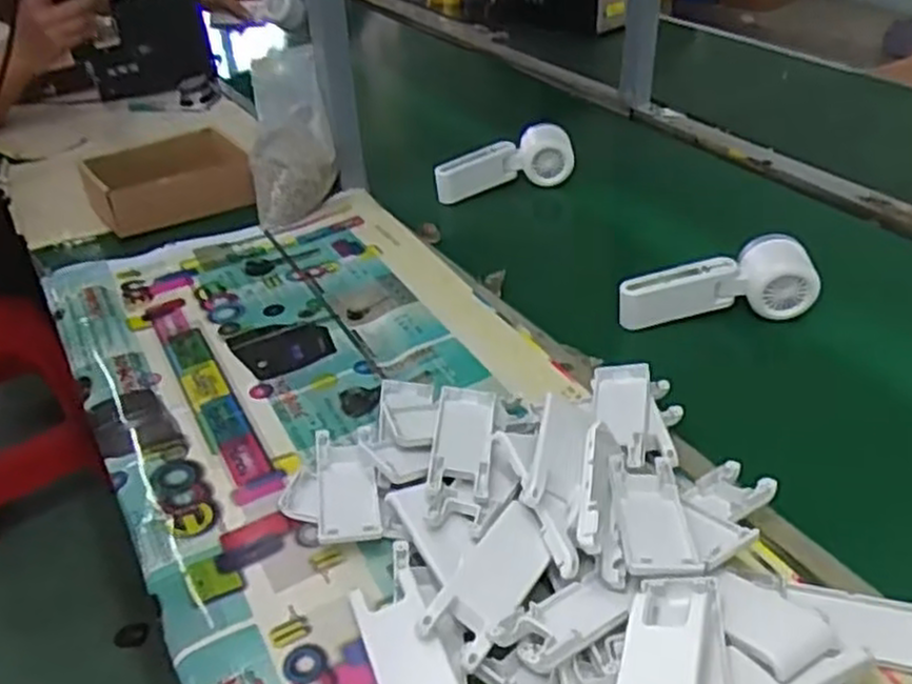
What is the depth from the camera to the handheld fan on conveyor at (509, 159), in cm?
93.3
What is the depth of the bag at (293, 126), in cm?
86.9
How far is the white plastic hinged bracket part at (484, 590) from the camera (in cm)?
44.9
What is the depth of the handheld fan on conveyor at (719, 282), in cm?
70.7
